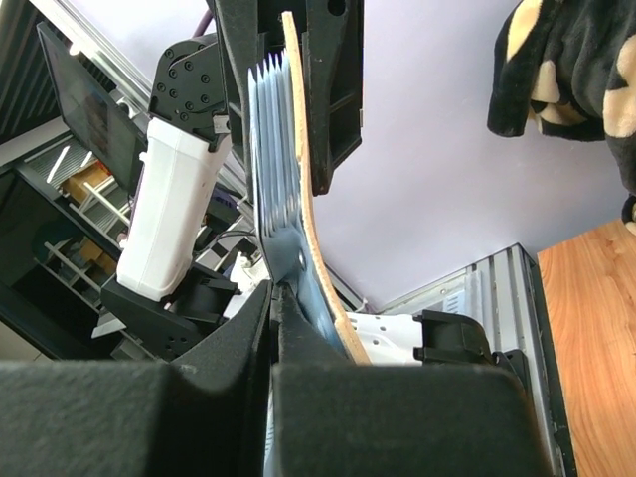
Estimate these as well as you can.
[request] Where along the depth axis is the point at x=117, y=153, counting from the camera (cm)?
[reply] Maybe 67.8 cm.
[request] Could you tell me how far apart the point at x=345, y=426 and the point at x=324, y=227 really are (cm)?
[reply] Just about 72.2 cm.
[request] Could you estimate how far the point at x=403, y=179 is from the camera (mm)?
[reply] Depth: 662 mm.
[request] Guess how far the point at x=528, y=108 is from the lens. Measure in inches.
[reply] About 19.1 in from the camera.
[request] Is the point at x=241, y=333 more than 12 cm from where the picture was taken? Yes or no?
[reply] no
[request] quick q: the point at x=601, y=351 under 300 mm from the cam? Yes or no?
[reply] no
